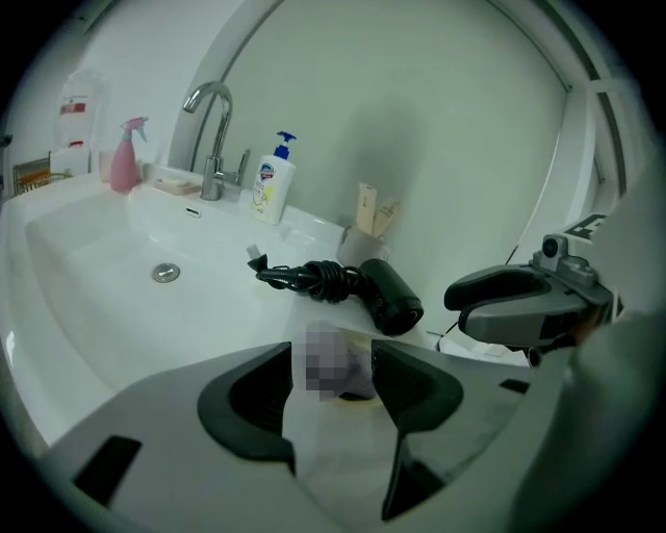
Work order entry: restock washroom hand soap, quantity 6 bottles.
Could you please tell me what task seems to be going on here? Tidying or wiping a bathroom sink, apparently.
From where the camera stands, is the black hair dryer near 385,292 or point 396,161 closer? black hair dryer near 385,292
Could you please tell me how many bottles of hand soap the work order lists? The work order lists 6 bottles of hand soap.
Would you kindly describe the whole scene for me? This is a wide-angle view of a white bathroom sink with a chrome faucet and a large mirror behind it. A pink spray bottle, a white pump bottle with a blue top and a cup holding tubes stand along the back, while a black hair dryer with a coiled cord lies on the counter. Gripper jaws are in the foreground near a small pale purple item that is partly pixelated, and another gripper is visible on the right.
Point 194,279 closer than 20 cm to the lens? No.
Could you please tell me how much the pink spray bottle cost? Sorry, the photo can't show its price.
